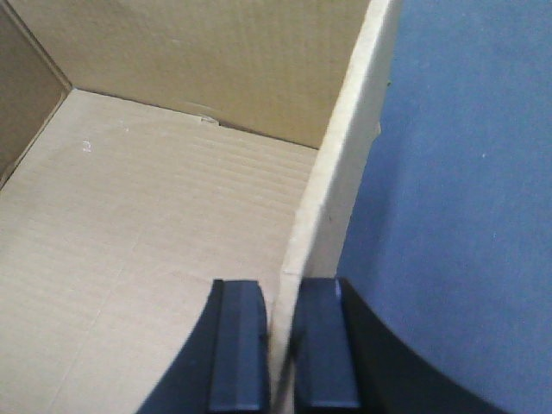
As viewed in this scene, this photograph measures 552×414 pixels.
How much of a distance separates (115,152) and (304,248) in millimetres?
304

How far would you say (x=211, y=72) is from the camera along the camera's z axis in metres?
0.306

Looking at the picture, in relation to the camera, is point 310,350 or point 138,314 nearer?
point 310,350

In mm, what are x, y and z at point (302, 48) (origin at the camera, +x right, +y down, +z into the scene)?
(16, -85, 251)

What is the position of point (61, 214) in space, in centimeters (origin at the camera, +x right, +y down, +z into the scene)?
(-16.9, 1.7, 34.1)

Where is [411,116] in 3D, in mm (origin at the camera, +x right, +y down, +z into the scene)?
(180, -101, 561)

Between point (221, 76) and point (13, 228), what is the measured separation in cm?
20.7

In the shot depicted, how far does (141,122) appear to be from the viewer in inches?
14.59

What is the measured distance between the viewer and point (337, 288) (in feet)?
0.348

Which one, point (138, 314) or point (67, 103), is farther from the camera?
point (67, 103)

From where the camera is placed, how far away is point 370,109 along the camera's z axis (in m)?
0.133

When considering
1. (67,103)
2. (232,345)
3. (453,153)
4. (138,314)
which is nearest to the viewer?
(232,345)

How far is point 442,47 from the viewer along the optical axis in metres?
0.566

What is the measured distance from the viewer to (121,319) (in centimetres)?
29.4

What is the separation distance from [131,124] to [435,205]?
1.099 feet

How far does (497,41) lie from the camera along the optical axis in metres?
0.560

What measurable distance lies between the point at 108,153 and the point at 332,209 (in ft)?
0.965

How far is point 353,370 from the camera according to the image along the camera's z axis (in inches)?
3.13

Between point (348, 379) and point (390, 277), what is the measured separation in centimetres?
40.8

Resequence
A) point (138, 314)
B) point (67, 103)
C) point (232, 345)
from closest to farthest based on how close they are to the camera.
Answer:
1. point (232, 345)
2. point (138, 314)
3. point (67, 103)

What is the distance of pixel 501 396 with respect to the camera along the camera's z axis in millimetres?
413

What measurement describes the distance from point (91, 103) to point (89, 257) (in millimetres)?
149

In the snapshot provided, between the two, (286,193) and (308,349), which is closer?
(308,349)
